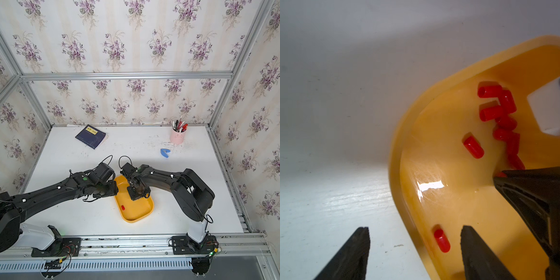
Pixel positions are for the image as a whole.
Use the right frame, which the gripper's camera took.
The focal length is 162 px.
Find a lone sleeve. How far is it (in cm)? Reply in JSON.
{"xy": [442, 240], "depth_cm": 17.2}
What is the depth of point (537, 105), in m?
0.100
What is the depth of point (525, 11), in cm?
16.5
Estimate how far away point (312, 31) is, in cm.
11.4
